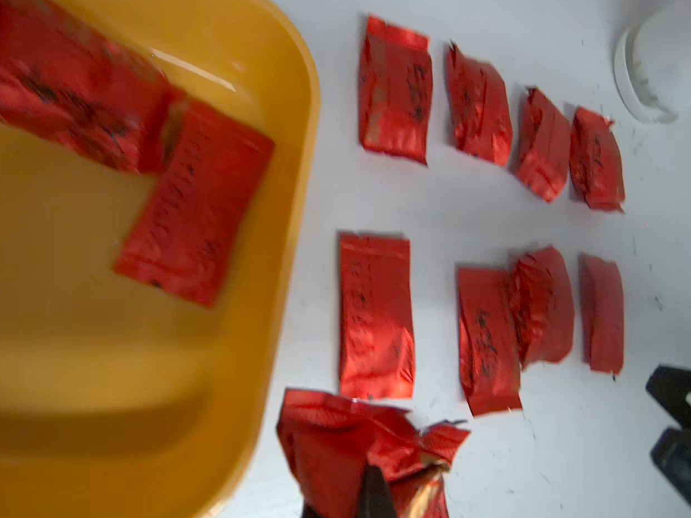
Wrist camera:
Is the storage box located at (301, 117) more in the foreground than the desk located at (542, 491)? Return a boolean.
true
